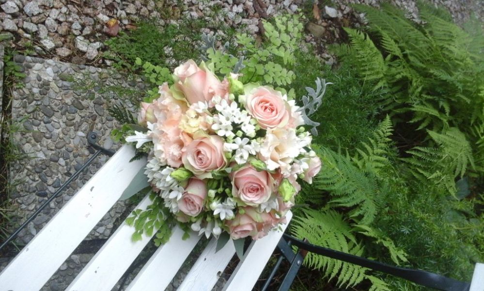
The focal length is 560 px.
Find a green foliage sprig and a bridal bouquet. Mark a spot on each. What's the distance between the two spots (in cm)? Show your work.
Green foliage sprig: pixel (264, 53), depth ≈ 89.1 cm
Bridal bouquet: pixel (224, 153), depth ≈ 71.8 cm
Difference in the image plane ≈ 16.8 cm
Depth difference = 89.1 - 71.8 = 17.3 cm
Straight-line distance = √(difference in the image plane² + depth difference²) = √(16.8² + 17.3²) = 24.1 cm
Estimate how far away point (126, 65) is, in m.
1.235
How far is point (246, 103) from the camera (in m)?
0.736
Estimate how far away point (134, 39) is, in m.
1.245
